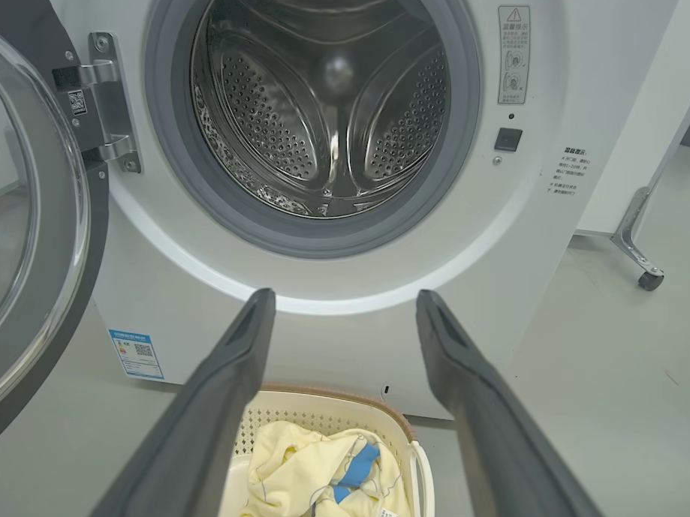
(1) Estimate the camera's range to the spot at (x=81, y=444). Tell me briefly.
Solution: I'd estimate 54.1 cm.
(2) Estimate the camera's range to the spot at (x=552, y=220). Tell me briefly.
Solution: I'd estimate 38.3 cm.
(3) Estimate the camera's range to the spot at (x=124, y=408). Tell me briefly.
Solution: I'd estimate 59.3 cm.
